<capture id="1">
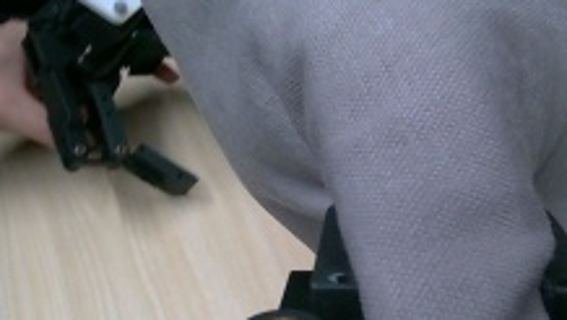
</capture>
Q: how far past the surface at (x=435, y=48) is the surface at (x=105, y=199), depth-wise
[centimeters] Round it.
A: ~31 centimetres.
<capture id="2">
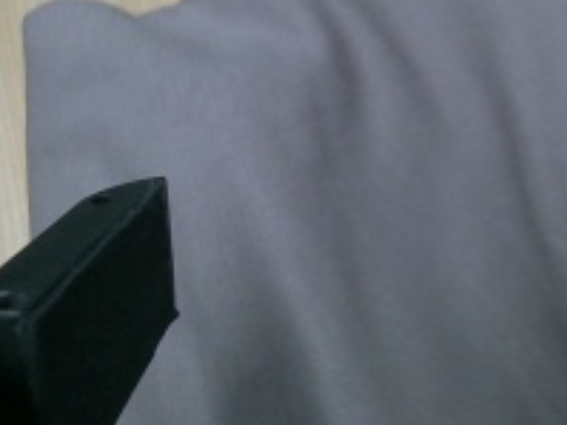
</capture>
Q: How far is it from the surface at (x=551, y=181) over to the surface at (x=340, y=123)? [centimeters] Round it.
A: ~5 centimetres.
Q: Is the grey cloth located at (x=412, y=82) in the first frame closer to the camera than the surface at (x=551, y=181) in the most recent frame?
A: Yes.
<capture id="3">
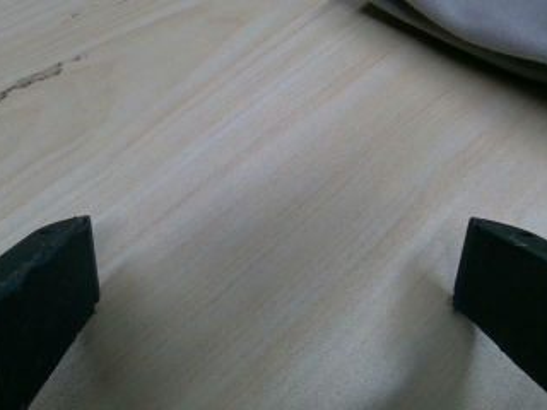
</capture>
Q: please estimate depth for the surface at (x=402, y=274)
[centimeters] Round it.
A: ~11 centimetres.
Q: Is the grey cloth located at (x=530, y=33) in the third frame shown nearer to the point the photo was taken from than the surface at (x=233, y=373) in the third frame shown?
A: No.
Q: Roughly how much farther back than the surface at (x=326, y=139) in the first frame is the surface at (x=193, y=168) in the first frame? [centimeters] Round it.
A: ~31 centimetres.
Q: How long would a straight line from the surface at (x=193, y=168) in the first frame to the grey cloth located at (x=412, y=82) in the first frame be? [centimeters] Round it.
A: ~32 centimetres.
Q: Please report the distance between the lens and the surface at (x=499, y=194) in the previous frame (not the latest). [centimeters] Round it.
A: ~14 centimetres.
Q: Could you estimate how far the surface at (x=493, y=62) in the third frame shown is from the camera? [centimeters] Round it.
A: ~14 centimetres.
